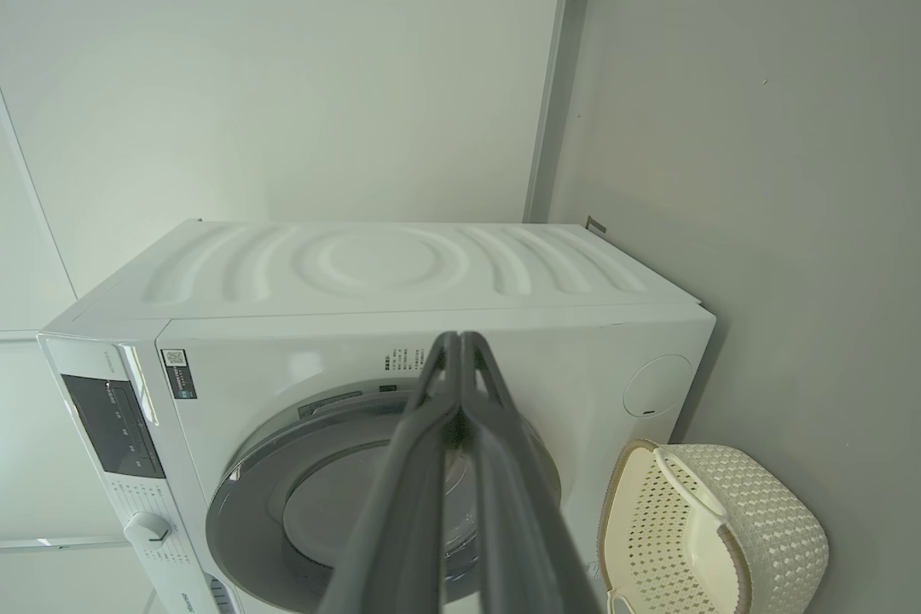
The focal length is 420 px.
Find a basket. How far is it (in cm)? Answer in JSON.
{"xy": [715, 564], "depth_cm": 55.4}
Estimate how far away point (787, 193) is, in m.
0.48
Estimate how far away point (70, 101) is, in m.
0.77
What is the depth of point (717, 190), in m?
0.58
